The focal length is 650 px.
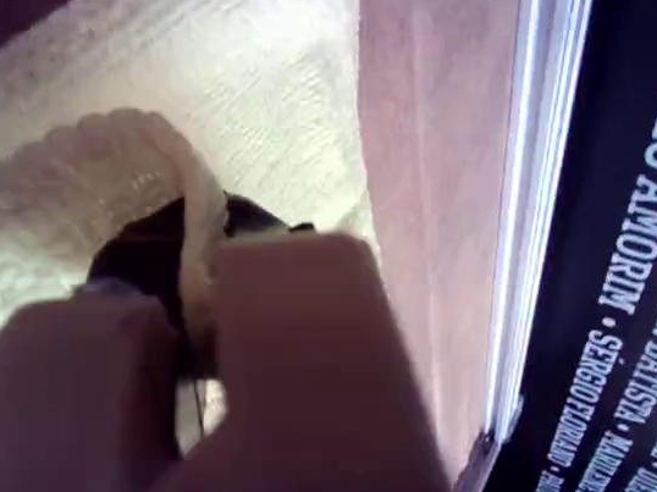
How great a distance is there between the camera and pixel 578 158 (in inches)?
16.85

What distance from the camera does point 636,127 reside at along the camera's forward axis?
1.273ft

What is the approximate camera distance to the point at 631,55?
1.161ft

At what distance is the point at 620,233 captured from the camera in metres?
0.460

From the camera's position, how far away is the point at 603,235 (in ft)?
1.541

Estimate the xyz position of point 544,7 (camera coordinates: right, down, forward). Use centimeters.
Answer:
(9.0, -10.0, 27.5)

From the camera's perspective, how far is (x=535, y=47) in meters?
0.289

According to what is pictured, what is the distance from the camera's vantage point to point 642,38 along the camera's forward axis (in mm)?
345

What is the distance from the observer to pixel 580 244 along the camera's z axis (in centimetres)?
49.0

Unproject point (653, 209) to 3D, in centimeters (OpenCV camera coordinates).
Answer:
(21.2, -2.4, 42.9)

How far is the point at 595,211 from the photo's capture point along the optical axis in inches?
17.98
